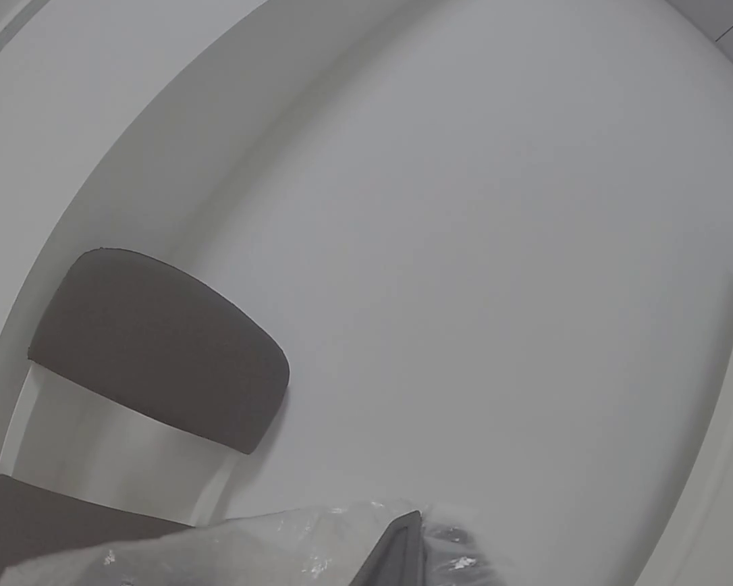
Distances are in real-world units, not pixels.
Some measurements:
Operator: what is distance between the point at (220, 397) and the point at (449, 493)
Robot: 17.9 inches
Operator: Not the pixel distance, the real one: how far is the point at (205, 244) from the point at (629, 483)?
Robot: 42.6 inches
Operator: Along the viewing direction, how far away is the point at (656, 297)?
Robot: 27.2 inches
Operator: how far is it the point at (656, 297) to the point at (157, 245)
Robot: 43.9 inches
